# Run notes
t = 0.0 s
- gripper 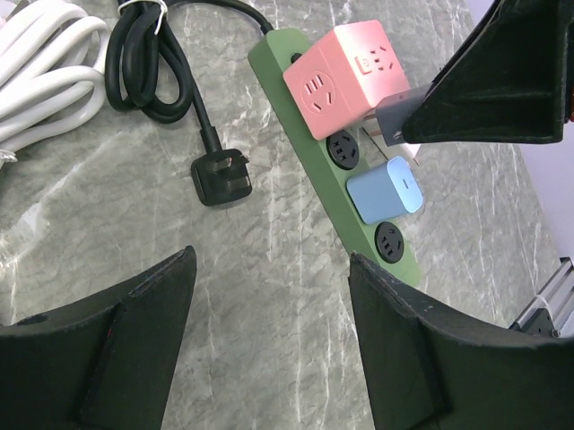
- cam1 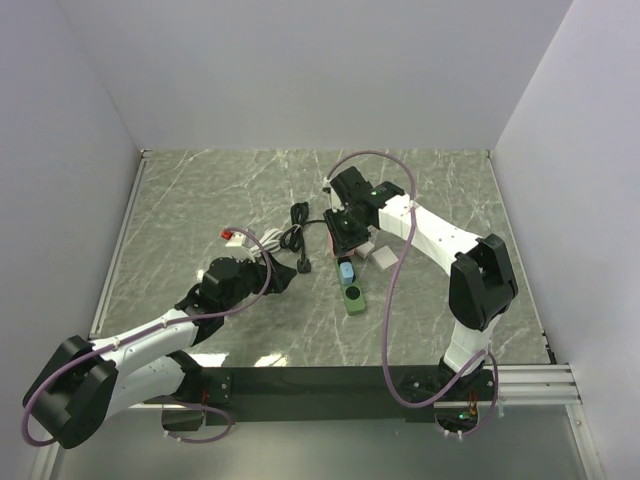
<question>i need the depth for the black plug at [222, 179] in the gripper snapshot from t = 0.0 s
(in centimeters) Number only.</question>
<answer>23.3</answer>
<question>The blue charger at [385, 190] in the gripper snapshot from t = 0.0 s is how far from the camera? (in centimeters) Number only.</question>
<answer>26.0</answer>
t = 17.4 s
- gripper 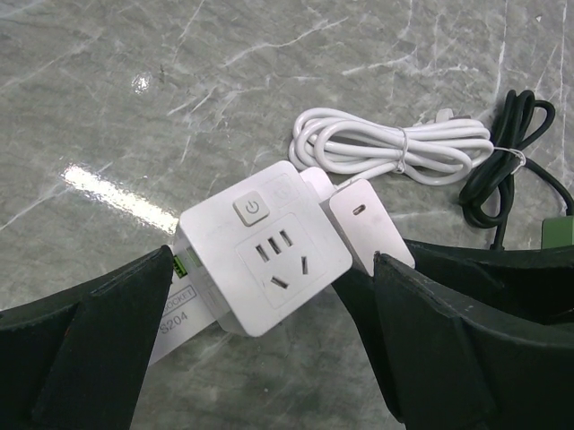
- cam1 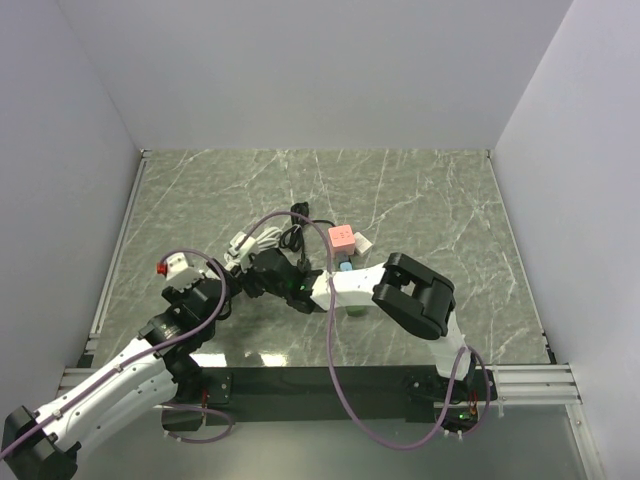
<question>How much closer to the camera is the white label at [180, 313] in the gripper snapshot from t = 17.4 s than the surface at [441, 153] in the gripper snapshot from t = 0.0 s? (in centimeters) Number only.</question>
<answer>27.4</answer>
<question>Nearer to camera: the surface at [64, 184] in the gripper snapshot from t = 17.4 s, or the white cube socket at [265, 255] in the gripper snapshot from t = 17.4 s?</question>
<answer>white cube socket at [265, 255] in the gripper snapshot from t = 17.4 s</answer>
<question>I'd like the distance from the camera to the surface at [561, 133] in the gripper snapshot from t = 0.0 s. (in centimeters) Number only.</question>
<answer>16.4</answer>
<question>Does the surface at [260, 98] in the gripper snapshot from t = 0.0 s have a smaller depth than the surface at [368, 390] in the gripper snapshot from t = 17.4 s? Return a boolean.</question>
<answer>false</answer>
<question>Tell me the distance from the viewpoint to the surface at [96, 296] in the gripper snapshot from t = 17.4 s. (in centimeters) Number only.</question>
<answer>9.2</answer>
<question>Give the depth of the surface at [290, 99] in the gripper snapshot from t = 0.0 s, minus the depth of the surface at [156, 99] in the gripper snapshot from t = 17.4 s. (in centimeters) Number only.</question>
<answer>5.1</answer>
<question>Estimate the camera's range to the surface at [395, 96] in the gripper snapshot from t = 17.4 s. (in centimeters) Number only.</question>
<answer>31.3</answer>
